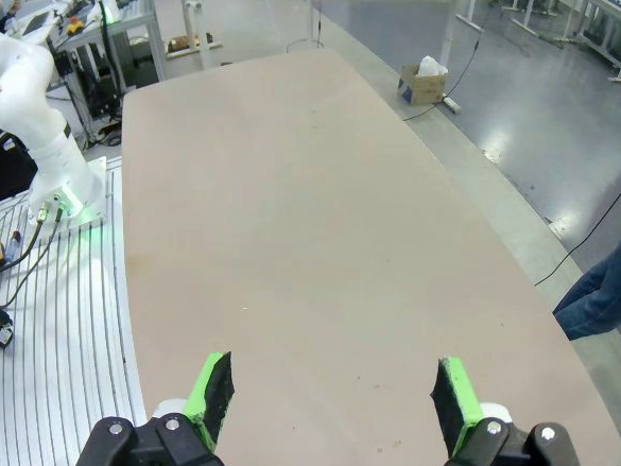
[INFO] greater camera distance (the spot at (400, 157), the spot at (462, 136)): the spot at (462, 136)
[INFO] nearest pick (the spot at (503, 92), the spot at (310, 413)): the spot at (310, 413)
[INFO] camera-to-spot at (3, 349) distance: 59.7 cm
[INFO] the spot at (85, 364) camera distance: 59.5 cm
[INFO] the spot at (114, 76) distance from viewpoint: 192.9 cm
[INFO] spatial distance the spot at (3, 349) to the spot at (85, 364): 23.6 cm
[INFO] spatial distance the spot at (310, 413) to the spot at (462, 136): 218.9 cm
